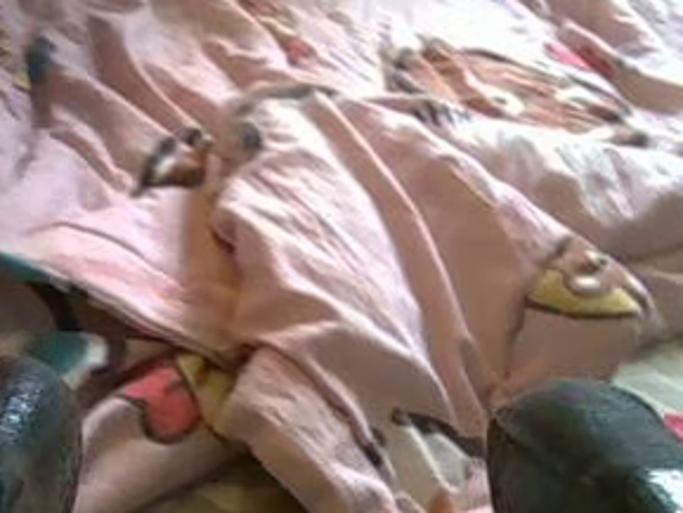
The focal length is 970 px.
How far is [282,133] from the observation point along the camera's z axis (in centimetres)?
50.0

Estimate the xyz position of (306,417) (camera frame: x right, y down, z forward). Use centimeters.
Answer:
(-1.5, 6.2, 36.3)

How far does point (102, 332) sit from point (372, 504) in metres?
0.133

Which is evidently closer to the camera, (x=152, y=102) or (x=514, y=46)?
(x=152, y=102)

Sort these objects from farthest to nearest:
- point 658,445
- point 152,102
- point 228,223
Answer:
1. point 152,102
2. point 228,223
3. point 658,445

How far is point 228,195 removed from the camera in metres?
0.456

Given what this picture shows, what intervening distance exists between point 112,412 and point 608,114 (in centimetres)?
57.0

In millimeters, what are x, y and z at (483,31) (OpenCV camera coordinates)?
(128, -209, 945)

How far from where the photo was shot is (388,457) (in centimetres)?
38.8

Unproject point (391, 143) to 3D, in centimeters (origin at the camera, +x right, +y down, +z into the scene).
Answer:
(2.4, -5.9, 52.4)

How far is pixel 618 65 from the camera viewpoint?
35.26 inches

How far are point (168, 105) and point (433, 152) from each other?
0.229m

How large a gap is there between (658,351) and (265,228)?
254 mm

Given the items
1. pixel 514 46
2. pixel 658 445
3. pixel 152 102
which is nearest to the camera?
pixel 658 445

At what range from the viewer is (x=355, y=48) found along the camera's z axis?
0.857 m

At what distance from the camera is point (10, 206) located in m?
0.485

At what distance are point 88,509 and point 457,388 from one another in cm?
17.5

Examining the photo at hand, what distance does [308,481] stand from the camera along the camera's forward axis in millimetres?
350

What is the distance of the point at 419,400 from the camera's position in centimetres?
41.4

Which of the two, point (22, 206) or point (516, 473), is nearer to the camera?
point (516, 473)

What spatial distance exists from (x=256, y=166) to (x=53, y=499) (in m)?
0.393

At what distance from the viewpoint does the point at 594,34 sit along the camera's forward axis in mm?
963
